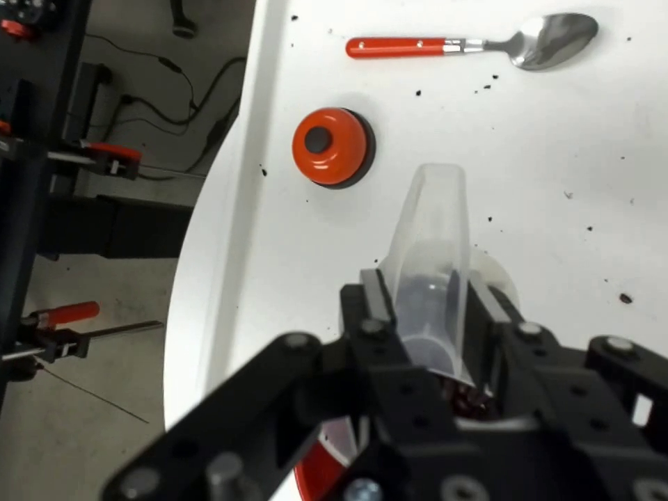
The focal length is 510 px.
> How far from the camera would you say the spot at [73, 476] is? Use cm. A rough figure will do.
170 cm.
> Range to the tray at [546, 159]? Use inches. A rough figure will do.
15 in.
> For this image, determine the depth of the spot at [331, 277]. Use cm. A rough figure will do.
45 cm.
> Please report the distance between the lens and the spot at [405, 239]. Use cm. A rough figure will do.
18 cm.
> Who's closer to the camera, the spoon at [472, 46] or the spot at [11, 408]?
The spoon at [472, 46].
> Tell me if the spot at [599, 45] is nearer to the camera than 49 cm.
Yes.
